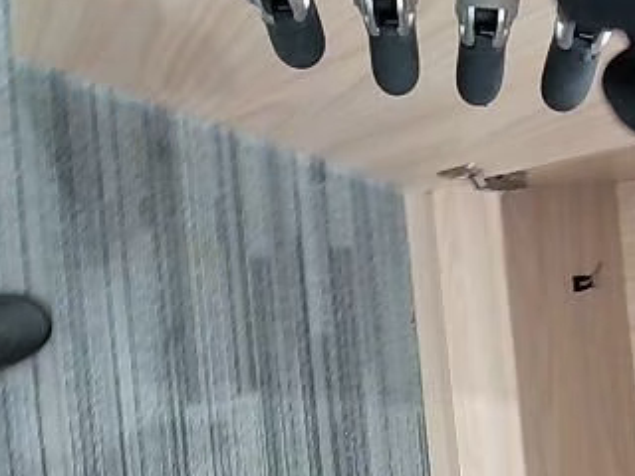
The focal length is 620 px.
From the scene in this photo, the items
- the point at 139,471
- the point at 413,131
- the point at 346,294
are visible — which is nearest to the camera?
the point at 413,131

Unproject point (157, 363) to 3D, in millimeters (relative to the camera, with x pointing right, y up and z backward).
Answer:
(-152, -124, -650)

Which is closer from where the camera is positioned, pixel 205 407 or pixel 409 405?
pixel 205 407

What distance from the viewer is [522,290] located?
0.758 meters

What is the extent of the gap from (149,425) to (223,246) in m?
0.187

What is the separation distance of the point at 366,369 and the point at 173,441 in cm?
22.1

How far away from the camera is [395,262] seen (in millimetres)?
766

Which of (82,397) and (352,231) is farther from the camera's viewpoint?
(352,231)

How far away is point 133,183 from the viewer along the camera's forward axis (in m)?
0.648

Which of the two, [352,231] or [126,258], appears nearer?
[126,258]

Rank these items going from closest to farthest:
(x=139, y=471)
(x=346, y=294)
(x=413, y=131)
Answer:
(x=413, y=131), (x=139, y=471), (x=346, y=294)

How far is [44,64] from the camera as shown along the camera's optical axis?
615mm

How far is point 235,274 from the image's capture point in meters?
0.685

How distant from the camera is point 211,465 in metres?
0.665

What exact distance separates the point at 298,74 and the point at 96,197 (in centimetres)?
26.0

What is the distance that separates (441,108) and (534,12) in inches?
6.48

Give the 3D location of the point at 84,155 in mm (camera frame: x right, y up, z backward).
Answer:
(-211, 76, -633)

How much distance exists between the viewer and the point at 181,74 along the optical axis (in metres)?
0.548

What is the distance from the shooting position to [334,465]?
722mm

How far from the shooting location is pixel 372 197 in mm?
756

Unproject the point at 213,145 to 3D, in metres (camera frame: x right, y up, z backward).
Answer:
(-0.105, 0.096, -0.681)

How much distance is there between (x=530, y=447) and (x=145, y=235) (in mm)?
522

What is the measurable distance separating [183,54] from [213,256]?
23.4cm
